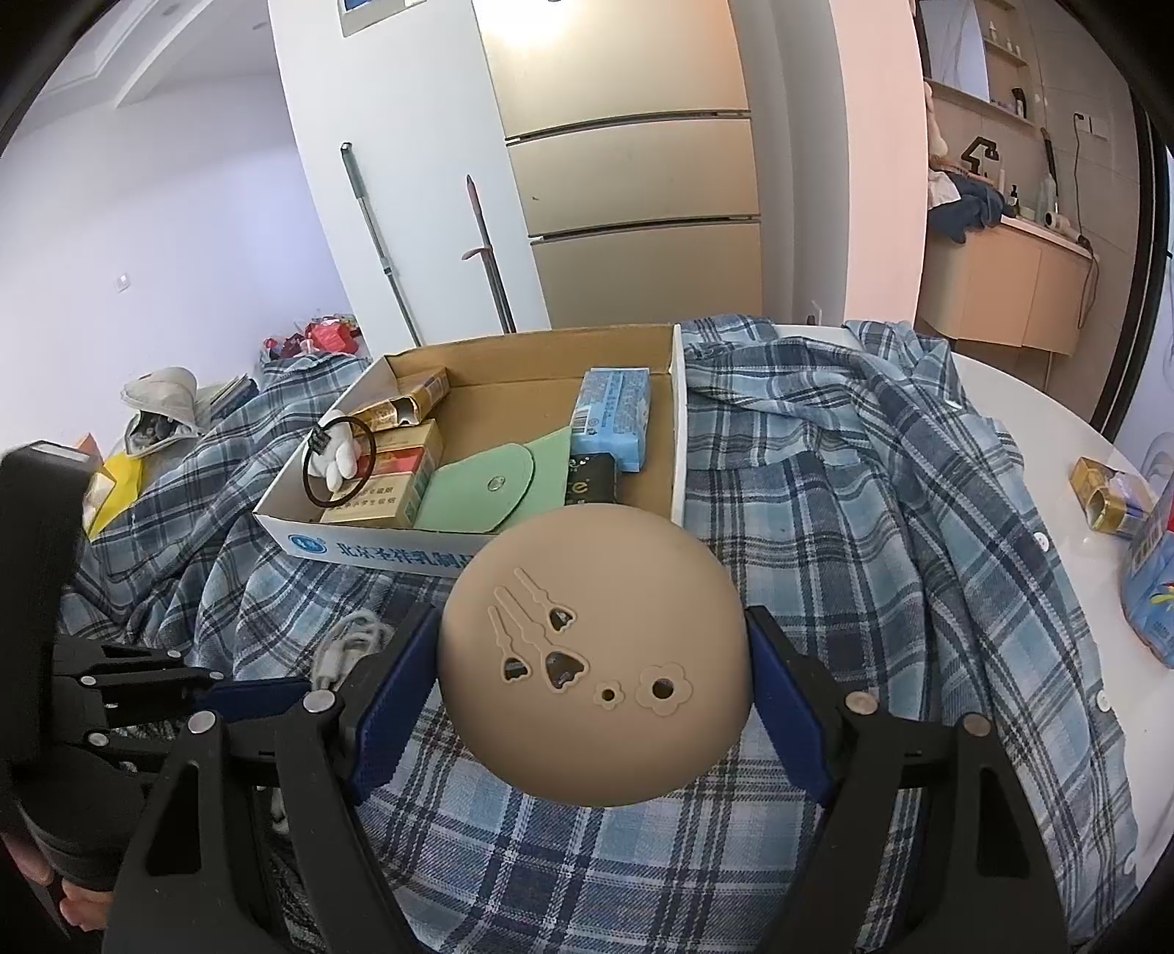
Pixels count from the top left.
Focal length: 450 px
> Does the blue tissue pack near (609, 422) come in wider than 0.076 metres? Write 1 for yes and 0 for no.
0
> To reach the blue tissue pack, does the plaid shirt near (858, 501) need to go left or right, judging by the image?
left
